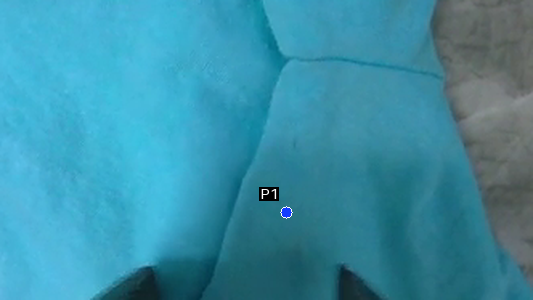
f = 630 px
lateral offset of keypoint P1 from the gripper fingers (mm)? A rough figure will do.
10 mm right
